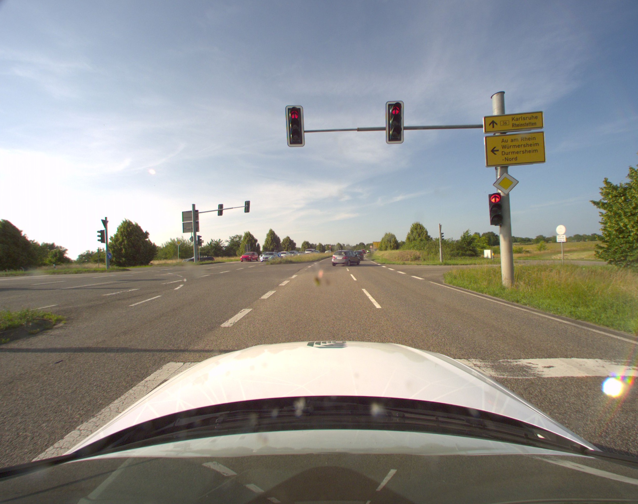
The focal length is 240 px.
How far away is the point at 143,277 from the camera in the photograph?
1531 centimetres

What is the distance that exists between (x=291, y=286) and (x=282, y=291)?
1.10 meters

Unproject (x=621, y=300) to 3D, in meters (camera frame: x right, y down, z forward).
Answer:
(6.44, 1.06, 5.16)

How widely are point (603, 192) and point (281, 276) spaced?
17188mm

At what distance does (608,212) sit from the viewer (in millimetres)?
11457

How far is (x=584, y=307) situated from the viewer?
18.3 feet

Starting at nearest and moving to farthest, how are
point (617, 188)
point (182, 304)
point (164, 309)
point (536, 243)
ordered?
point (164, 309) < point (182, 304) < point (617, 188) < point (536, 243)

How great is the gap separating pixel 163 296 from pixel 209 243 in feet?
242

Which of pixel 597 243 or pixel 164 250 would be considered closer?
pixel 597 243

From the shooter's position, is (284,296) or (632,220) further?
(632,220)

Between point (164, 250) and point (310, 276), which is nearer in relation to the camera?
point (310, 276)

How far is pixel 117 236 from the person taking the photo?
37654mm

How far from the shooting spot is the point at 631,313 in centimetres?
491

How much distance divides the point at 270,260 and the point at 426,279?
19.1m

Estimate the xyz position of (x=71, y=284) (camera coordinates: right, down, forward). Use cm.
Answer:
(-1310, 172, 1240)

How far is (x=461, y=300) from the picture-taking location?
7251mm

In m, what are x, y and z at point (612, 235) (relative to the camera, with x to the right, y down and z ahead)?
(13.77, -0.73, 11.37)

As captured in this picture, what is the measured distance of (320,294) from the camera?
27.8 feet

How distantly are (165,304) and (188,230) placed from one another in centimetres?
2606

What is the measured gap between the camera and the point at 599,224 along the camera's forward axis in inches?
483

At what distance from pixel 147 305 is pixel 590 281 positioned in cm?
1399

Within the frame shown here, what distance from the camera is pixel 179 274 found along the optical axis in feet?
56.9

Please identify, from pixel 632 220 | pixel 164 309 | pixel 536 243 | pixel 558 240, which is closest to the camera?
pixel 164 309
